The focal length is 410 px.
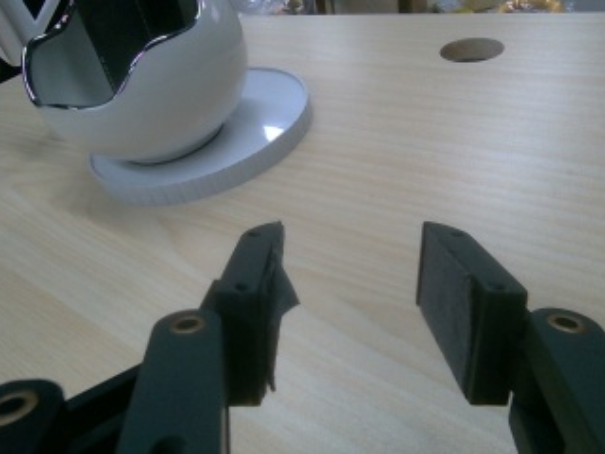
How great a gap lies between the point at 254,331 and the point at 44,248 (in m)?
0.228

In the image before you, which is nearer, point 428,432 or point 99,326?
point 428,432

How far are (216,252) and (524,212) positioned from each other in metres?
0.148

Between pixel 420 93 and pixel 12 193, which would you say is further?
pixel 12 193

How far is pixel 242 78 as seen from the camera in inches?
10.07

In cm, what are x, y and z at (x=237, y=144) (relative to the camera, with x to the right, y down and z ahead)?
(-4.1, -5.2, 26.2)

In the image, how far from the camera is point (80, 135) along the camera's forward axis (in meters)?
0.229

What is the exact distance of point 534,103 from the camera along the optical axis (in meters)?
0.249

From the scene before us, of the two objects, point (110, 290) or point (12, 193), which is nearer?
point (110, 290)

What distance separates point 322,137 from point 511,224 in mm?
135

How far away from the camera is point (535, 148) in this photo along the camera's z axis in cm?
21.4

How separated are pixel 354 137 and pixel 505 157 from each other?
91 mm

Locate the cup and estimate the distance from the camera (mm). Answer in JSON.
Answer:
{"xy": [148, 86], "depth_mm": 208}

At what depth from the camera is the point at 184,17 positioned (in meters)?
0.221

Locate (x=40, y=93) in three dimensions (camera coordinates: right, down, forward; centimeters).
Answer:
(-15.6, -7.9, 24.7)

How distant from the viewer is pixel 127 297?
0.202 metres

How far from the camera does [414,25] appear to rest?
0.384 meters

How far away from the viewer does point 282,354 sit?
15.9cm
